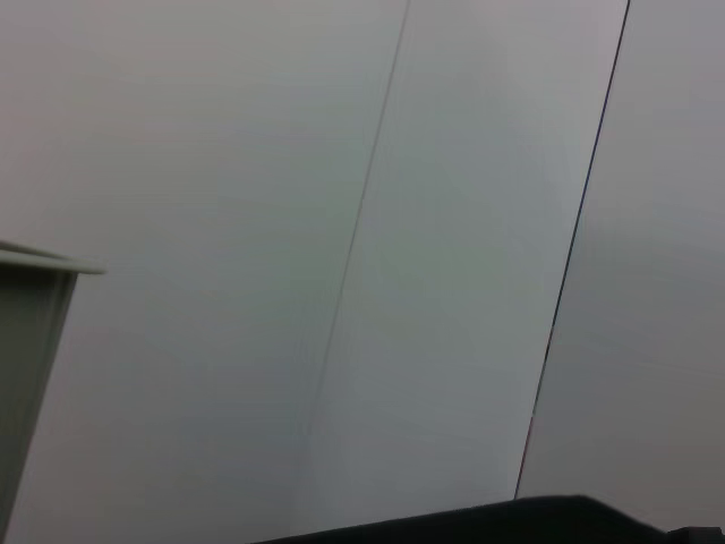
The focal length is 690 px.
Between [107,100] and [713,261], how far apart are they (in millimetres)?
644

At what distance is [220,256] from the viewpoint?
48.9 cm

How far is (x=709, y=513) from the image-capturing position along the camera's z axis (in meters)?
0.70

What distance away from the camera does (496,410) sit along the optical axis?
2.445ft

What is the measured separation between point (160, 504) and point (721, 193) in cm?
66.3

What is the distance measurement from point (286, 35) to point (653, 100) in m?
0.51

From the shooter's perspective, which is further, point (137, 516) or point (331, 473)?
point (331, 473)

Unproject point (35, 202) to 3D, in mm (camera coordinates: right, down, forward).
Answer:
(-184, -42, 401)

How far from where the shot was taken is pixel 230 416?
0.51 metres

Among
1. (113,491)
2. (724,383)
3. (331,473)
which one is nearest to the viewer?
(113,491)

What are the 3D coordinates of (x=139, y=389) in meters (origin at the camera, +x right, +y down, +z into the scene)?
(-0.142, 0.075, 0.458)

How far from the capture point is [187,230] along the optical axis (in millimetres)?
469

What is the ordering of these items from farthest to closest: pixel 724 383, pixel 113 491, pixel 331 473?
pixel 724 383, pixel 331 473, pixel 113 491

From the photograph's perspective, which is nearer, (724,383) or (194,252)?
(194,252)

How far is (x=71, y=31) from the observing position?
404mm

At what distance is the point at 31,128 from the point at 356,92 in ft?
0.85

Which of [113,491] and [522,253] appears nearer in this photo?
[113,491]

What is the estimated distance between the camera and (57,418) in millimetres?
423

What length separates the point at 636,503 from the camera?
2.379ft

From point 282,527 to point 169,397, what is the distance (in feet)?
0.52

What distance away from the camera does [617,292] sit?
783 mm

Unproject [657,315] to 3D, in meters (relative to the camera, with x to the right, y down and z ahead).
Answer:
(0.333, 0.044, 0.766)

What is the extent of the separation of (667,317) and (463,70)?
355 mm
